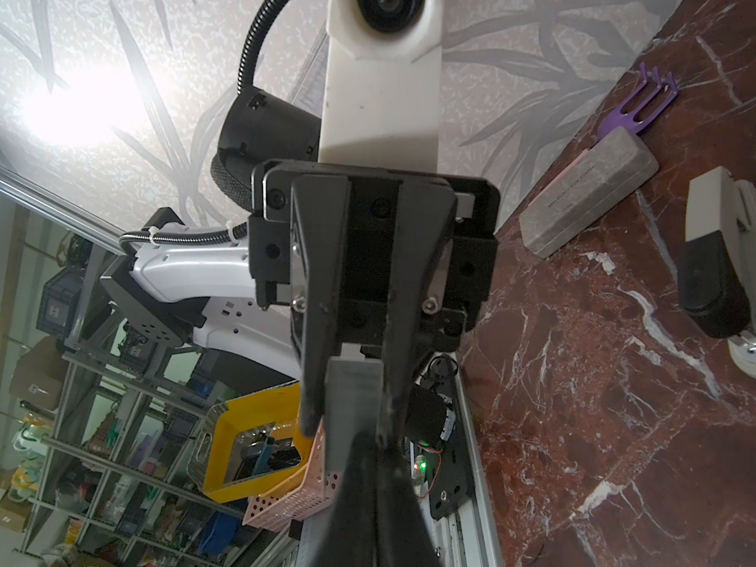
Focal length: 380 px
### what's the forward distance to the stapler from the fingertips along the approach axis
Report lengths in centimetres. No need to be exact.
13cm

